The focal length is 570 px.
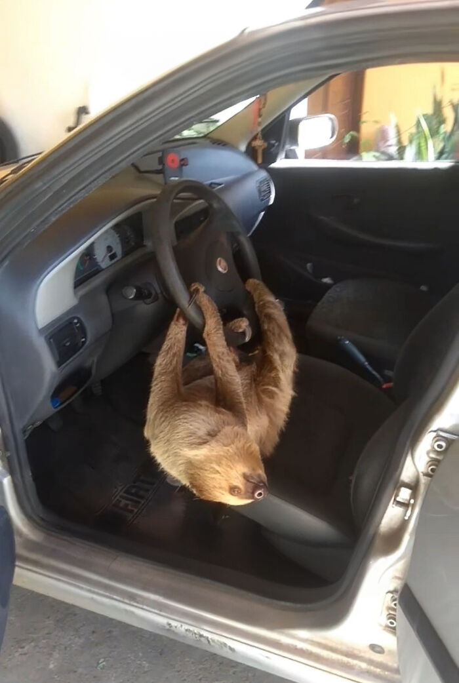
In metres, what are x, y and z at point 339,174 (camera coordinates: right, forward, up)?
(0.50, 2.53, 0.75)

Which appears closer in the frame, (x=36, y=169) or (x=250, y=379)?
(x=36, y=169)

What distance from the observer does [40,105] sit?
4.29 m

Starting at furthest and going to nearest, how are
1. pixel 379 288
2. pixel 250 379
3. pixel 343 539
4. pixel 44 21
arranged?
pixel 44 21
pixel 379 288
pixel 250 379
pixel 343 539

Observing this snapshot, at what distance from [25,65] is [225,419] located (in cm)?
398

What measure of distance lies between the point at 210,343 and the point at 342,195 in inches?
60.3

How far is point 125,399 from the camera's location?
2.24 m

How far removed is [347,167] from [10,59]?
3.07 meters

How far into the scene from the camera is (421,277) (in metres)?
2.50

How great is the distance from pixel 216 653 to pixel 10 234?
39.8 inches

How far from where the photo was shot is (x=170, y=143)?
218 centimetres

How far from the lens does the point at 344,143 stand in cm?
312

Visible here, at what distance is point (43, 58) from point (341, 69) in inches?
157

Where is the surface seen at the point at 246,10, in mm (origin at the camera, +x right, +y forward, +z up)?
(97, 3293, 1931)

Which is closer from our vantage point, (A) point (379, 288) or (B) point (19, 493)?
(B) point (19, 493)

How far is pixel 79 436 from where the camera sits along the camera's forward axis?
210cm

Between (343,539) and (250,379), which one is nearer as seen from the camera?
(343,539)

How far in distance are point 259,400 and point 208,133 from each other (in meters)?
1.54

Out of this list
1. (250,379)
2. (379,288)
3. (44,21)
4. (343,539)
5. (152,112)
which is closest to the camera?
(152,112)

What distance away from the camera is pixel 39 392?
4.73 feet

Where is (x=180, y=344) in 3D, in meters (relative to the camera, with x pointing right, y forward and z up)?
(-0.12, 1.37, -0.01)

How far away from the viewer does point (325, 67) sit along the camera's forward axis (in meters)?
0.82

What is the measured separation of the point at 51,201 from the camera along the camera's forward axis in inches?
42.1
